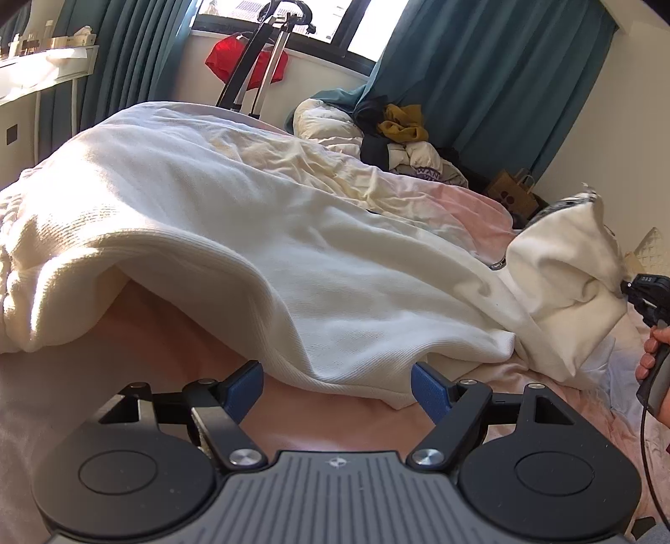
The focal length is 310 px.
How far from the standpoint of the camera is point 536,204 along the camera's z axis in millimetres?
1548

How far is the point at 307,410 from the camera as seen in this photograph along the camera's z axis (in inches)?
7.14

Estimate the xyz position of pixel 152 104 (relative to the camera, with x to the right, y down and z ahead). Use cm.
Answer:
(-35.6, -35.7, 43.6)

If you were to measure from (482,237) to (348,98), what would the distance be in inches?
41.27

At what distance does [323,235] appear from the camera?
0.346 m

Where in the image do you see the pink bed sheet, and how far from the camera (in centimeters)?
[168, 335], 17.1 centimeters

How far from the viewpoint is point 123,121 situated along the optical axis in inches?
13.85

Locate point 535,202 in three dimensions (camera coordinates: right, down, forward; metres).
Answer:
(1.184, -0.531, 1.544)

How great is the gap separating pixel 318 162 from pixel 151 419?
52.1 centimetres

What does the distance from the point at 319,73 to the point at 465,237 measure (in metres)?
1.325

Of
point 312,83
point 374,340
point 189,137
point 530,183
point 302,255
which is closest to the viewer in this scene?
point 374,340

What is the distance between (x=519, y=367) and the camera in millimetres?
302

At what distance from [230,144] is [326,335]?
0.359m

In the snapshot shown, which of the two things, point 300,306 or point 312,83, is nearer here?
point 300,306

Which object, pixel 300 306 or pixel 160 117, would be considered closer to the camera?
pixel 300 306

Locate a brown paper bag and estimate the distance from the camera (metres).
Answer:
(513, 193), 1.598 metres

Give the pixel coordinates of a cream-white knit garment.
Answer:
(252,234)

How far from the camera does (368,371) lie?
20.2 cm

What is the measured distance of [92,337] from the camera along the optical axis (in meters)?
0.138

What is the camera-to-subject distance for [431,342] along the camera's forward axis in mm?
234
